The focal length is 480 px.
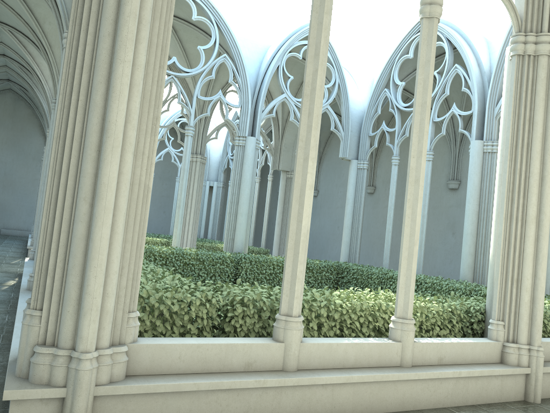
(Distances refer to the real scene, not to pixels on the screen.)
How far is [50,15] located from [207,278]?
9220 mm

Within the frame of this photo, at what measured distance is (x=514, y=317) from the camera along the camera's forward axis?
17.2ft

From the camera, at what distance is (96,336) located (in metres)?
3.15

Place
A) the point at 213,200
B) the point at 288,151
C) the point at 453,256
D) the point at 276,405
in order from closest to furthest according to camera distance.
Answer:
1. the point at 276,405
2. the point at 453,256
3. the point at 288,151
4. the point at 213,200

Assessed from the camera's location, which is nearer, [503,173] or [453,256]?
[503,173]

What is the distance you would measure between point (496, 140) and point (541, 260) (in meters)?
6.11

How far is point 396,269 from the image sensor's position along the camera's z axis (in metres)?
18.8

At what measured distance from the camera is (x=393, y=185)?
13331 millimetres

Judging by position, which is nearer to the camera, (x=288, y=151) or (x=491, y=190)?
(x=491, y=190)

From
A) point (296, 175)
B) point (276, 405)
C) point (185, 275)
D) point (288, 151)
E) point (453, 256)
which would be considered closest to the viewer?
point (276, 405)

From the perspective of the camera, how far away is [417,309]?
5225 mm

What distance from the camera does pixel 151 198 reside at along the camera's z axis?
95.3 ft

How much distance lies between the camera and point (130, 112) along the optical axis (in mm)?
3302

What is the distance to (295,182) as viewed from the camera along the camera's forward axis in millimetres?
4136

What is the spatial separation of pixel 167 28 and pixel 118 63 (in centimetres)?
63

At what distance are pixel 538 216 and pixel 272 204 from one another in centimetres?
2434

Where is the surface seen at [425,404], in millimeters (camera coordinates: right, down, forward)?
(1415, 1865, 4488)

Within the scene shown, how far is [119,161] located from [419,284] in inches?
344

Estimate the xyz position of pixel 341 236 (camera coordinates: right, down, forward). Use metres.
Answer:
(3.15, 1.40, 22.42)

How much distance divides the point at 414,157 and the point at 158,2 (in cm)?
275

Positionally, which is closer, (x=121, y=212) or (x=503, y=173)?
(x=121, y=212)

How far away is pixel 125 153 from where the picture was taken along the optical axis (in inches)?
129

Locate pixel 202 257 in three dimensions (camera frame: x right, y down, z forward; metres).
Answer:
(-1.74, 1.23, 11.40)
